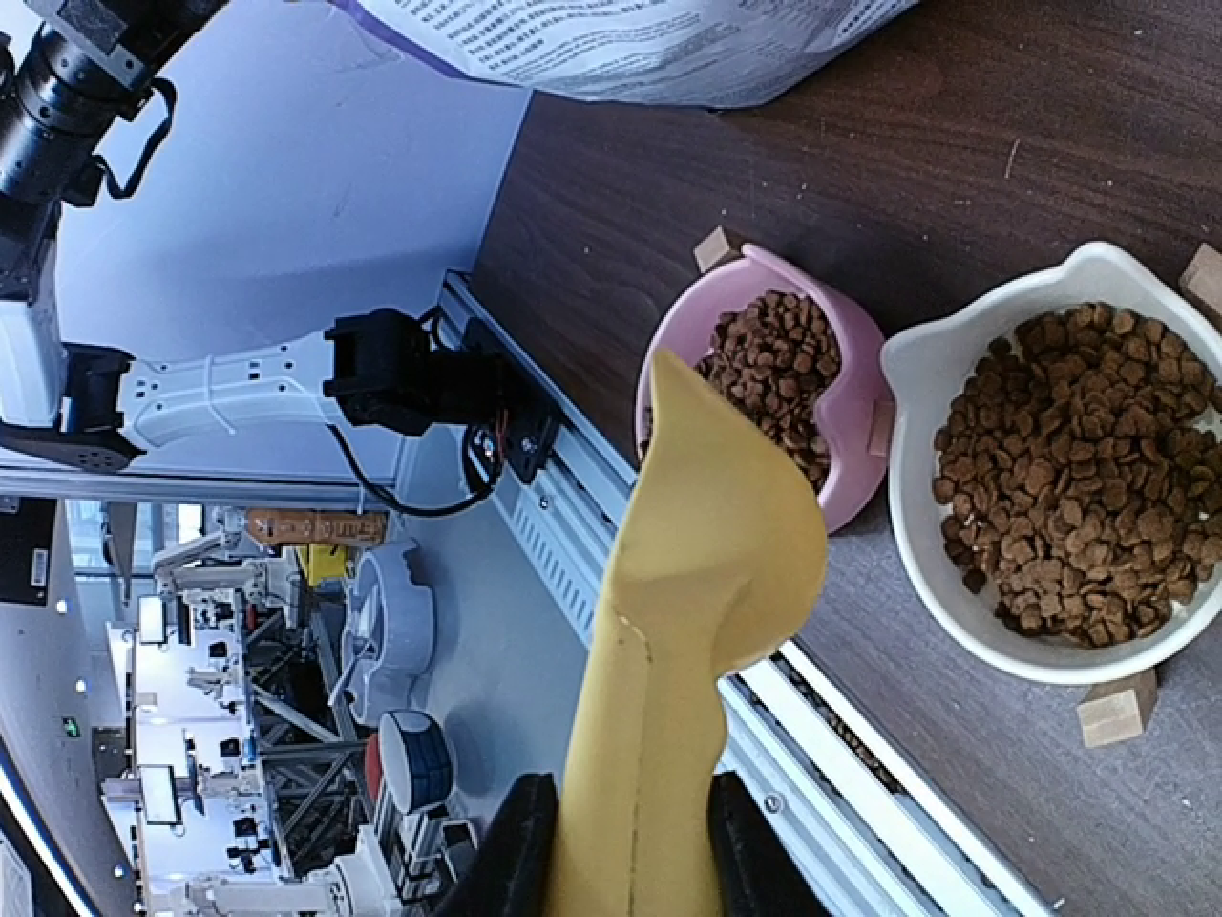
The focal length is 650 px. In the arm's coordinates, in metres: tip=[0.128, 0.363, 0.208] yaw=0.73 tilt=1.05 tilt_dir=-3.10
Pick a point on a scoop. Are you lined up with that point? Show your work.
Scoop: at (718, 558)
Going straight down, the gripper lands at: (991, 665)
Gap right in the image ~ -0.005 m
Gap up in the image ~ 0.038 m
Image right, in the arm's axes = (cos(yaw), sin(yaw)) = (cos(0.73), sin(0.73)) = (0.745, 0.667)
Image up, in the arm's axes = (-sin(yaw), cos(yaw)) = (-0.667, 0.745)
Move = gap right * image right + gap up * image up = -0.005 * (0.745, 0.667) + 0.038 * (-0.667, 0.745) = (-0.029, 0.025) m
Goal = tip + move = (0.128, 0.363) + (-0.029, 0.025) = (0.099, 0.388) m
Length of the move = sqrt((-0.029)**2 + 0.025**2) = 0.038 m
Lined up (within 0.02 m)? 0.038 >= 0.02, so no
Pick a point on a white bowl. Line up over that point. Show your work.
White bowl: at (930, 358)
Going straight down, the gripper lands at: (991, 665)
Gap right in the image ~ -0.011 m
Gap up in the image ~ 0.100 m
Image right, in the arm's axes = (cos(yaw), sin(yaw)) = (cos(0.73), sin(0.73)) = (0.745, 0.667)
Image up, in the arm's axes = (-sin(yaw), cos(yaw)) = (-0.667, 0.745)
Move = gap right * image right + gap up * image up = -0.011 * (0.745, 0.667) + 0.100 * (-0.667, 0.745) = (-0.075, 0.067) m
Goal = tip + move = (0.128, 0.363) + (-0.075, 0.067) = (0.053, 0.430) m
Length of the move = sqrt((-0.075)**2 + 0.067**2) = 0.101 m
Already lined up (within 0.02 m)? 0.101 >= 0.02, so no
